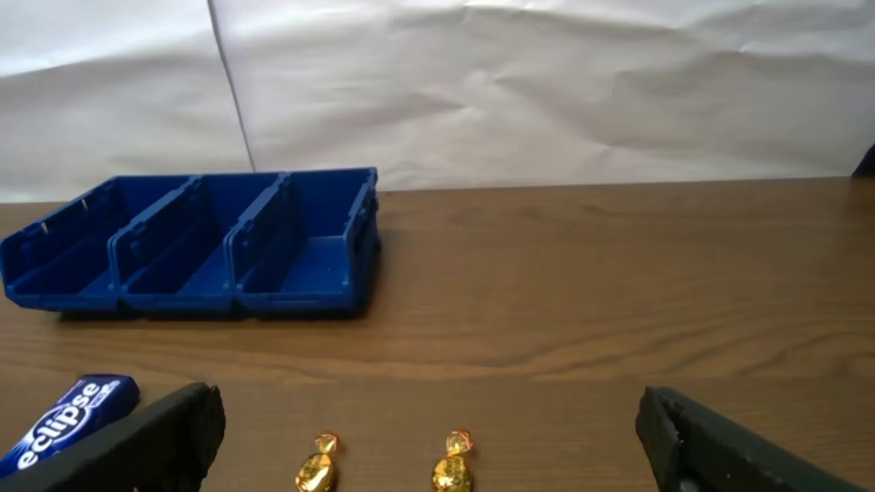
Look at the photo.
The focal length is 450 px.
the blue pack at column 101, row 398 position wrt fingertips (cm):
left by 22.2, down by 15.0, forward by 13.3
